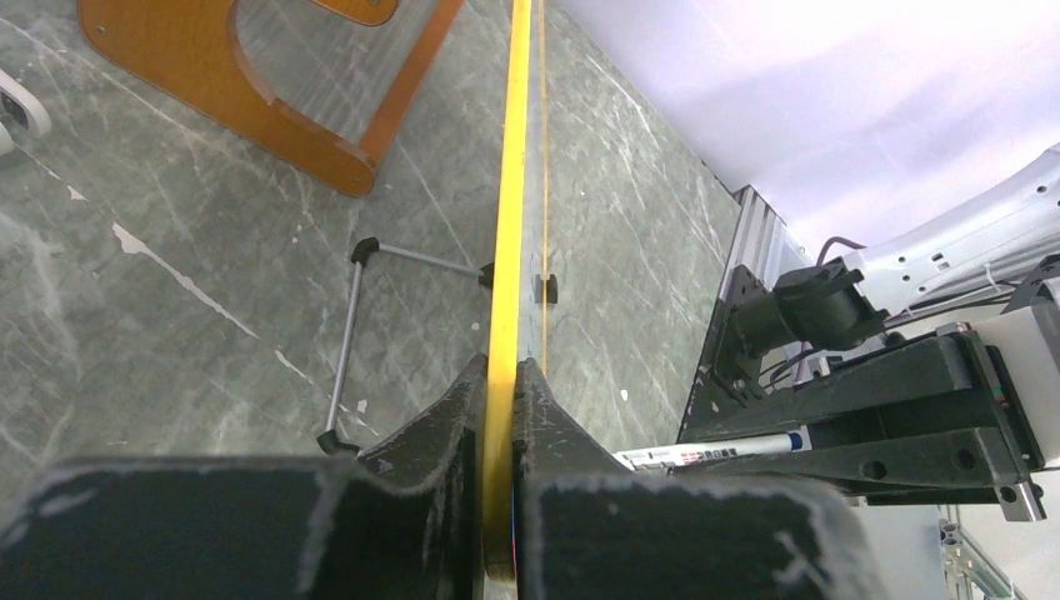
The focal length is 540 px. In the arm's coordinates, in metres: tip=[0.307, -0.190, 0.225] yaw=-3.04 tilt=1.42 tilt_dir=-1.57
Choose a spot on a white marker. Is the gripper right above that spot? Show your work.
White marker: pixel (660, 456)
Going straight down, the gripper lands at: (305, 482)
Error right in the picture ≈ 0.131 m
Error up in the picture ≈ 0.006 m
Picture right, in the arm's axes = (cos(yaw), sin(yaw)) = (cos(-3.04), sin(-3.04)) = (-0.995, -0.101)
Picture up, in the arm's axes = (-sin(yaw), cos(yaw)) = (0.101, -0.995)
Move = error right * picture right + error up * picture up = 0.131 * (-0.995, -0.101) + 0.006 * (0.101, -0.995) = (-0.130, -0.019) m
Target = tip + move = (0.307, -0.190) + (-0.130, -0.019) = (0.177, -0.209) m
Distance to move = sqrt((-0.130)^2 + (-0.019)^2) = 0.131 m
Lined up (within 0.02 m)? 0.131 >= 0.02, so no
